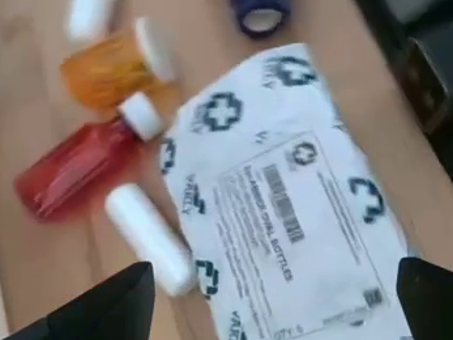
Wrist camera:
Does moving the white printed packet seen at [295, 234] a short way to the left in the image take it farther from the red bottle seen at [54, 186]?
No.
A sideways reach starts at the white printed packet seen at [295, 234] and ends at the red bottle seen at [54, 186]. Which image direction is that, left or right?
Left.
If the robot kept only the left half of the image, would the white tube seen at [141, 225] still be visible?
Yes.
If the image were rotated a full 360 degrees, which side would the white tube be on, right or left?
Left.
